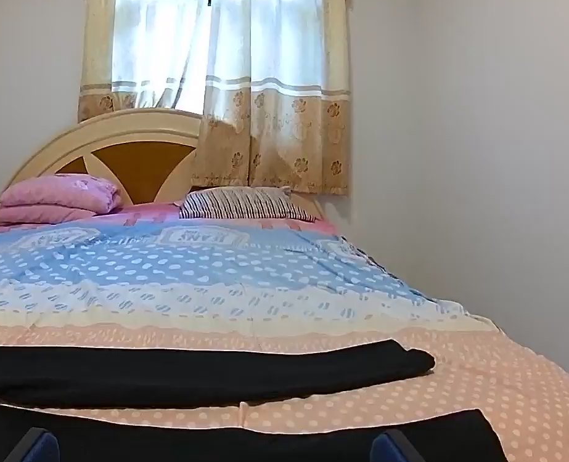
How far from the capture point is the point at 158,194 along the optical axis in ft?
6.55

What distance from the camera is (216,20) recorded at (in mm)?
1876

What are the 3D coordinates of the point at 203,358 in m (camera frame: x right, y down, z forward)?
(-0.109, 0.173, 0.488)

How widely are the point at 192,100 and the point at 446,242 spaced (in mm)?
1542

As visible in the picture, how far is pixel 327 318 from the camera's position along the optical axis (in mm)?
694

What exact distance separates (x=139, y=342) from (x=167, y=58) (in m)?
1.82

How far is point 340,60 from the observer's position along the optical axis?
2.09 m

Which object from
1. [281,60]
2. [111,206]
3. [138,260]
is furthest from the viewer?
[281,60]

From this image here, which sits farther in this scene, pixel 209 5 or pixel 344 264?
pixel 209 5

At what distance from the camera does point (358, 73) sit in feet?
7.03

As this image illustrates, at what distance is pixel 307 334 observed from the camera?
2.045 feet

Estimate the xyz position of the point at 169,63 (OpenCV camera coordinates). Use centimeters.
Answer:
(-57.4, -95.7, 190.5)

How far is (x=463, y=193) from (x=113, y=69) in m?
1.94

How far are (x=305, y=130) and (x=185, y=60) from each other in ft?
2.49

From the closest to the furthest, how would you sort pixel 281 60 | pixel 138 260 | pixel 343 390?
pixel 343 390 < pixel 138 260 < pixel 281 60

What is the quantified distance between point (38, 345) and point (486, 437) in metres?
0.64

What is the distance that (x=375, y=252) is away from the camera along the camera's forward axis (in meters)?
2.32

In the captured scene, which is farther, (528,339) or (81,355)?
(528,339)

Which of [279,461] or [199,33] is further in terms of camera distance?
[199,33]

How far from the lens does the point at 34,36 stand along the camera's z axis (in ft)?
5.69

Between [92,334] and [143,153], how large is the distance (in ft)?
5.18

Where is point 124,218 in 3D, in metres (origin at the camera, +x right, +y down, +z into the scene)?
(-0.702, -0.077, 1.598)

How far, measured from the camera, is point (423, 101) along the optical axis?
213.5cm
